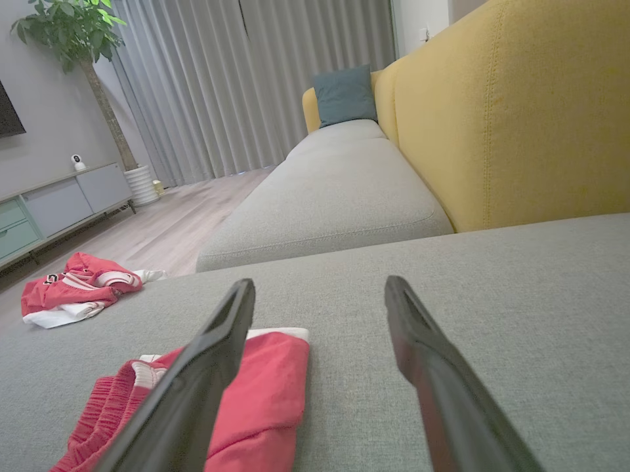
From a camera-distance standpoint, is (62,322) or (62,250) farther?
(62,250)

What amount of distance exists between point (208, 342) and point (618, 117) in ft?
2.05

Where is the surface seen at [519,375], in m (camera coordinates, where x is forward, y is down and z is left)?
(0.209, 0.094, -0.138)

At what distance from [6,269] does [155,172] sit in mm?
2139

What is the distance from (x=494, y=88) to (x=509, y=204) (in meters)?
0.18

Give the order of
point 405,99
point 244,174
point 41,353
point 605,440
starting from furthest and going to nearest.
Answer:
point 244,174 → point 405,99 → point 41,353 → point 605,440

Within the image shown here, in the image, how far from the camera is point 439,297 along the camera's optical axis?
0.990 feet

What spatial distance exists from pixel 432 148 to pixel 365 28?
10.187 ft

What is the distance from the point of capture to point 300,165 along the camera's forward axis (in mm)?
1210

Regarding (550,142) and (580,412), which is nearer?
(580,412)

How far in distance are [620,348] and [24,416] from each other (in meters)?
0.50

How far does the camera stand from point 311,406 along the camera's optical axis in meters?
0.22

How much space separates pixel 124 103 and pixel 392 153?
3671 millimetres

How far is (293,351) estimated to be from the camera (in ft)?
0.78

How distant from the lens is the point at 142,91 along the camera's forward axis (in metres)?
3.71

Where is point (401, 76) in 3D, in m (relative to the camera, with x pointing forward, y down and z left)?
(1.214, -0.578, -0.315)

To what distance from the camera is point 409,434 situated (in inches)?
7.47

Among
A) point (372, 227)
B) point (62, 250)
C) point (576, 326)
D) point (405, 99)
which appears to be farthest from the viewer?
point (62, 250)

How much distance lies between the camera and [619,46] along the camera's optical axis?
0.43 m

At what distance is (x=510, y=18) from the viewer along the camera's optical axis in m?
0.46

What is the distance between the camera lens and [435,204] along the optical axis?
2.220 ft

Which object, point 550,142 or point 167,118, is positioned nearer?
point 550,142

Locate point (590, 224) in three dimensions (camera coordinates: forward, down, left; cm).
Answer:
(40.1, -1.5, -34.7)
